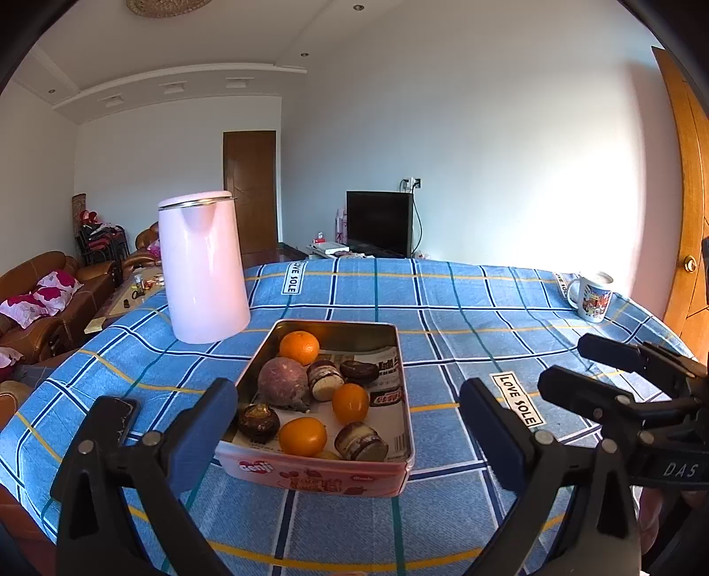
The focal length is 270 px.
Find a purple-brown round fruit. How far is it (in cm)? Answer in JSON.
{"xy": [284, 383], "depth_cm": 23.4}
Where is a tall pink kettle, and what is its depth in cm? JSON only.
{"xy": [203, 270], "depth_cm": 33.2}
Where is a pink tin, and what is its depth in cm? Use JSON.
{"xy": [319, 474], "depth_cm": 15.4}
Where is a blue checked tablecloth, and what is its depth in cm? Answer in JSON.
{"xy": [443, 310], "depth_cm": 45.9}
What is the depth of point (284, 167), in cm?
382.9
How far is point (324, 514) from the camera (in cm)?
14.9
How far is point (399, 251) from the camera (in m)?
1.800
